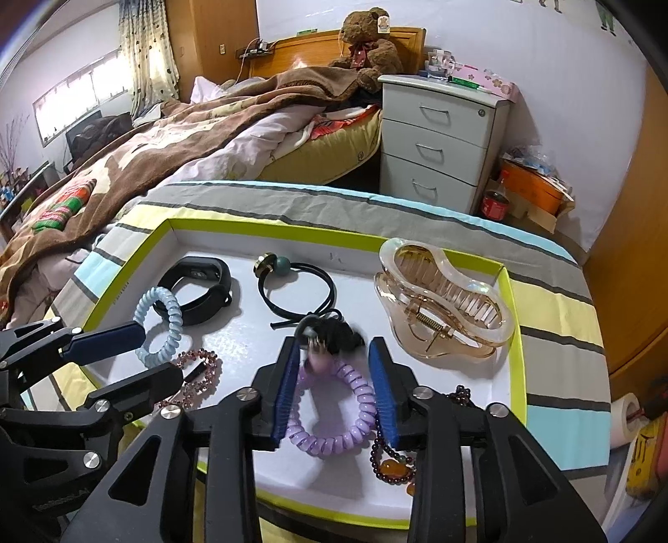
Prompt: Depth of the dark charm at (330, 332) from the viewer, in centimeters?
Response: 12.6 cm

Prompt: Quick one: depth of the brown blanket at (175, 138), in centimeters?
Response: 72.6 cm

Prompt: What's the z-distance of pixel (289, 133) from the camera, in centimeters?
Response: 67.4 cm

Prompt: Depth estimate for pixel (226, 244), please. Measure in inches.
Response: 7.8 in

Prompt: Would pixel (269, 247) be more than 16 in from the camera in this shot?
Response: no

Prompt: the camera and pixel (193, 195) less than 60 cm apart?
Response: yes

